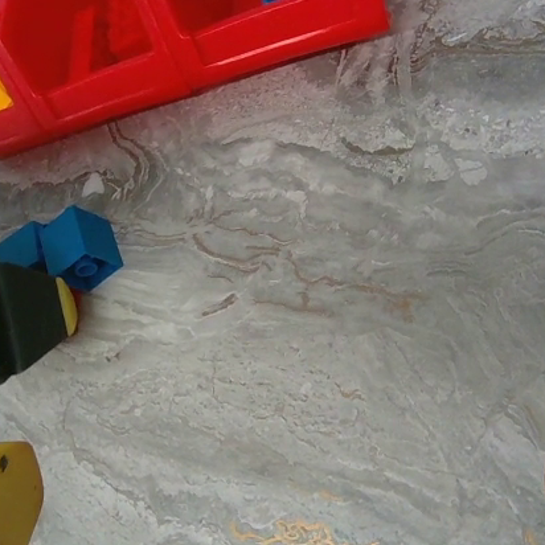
From the wrist camera view, how far is the blue brick seen at (80, 244) from the fingertips?
254 mm.
